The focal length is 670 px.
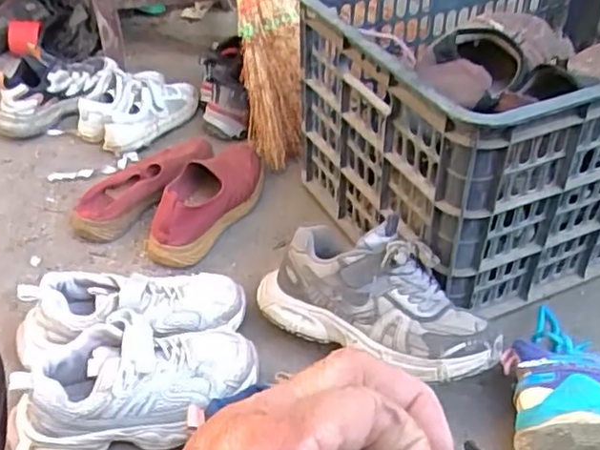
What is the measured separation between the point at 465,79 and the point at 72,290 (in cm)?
45.7

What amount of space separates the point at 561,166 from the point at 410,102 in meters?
0.152

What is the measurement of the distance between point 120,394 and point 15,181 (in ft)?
1.742

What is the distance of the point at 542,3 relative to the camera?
0.979 meters

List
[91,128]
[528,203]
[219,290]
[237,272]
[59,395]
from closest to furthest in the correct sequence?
[59,395], [528,203], [219,290], [237,272], [91,128]

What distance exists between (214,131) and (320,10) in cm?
33.9

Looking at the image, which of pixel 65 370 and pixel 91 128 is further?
pixel 91 128

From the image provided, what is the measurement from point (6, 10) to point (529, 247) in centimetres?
110.6

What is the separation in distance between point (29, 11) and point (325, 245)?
93.8cm

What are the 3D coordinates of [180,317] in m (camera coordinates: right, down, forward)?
(-0.123, 0.096, 0.685)

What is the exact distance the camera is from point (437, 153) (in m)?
0.624

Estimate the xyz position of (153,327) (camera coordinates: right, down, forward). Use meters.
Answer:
(-0.144, 0.101, 0.650)

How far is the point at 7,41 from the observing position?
124.8 cm

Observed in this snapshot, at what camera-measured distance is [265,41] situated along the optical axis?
1.001 meters

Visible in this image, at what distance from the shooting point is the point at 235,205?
86.9 cm

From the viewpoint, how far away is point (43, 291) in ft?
2.170

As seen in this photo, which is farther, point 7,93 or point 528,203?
point 7,93

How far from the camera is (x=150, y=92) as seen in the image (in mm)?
1046

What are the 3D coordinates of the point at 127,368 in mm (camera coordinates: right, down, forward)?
(-156, 130, 597)

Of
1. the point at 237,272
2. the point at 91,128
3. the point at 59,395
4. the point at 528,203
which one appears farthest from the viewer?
the point at 91,128

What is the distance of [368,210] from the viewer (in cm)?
80.1

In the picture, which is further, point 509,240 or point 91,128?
point 91,128

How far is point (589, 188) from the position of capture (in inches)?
27.20
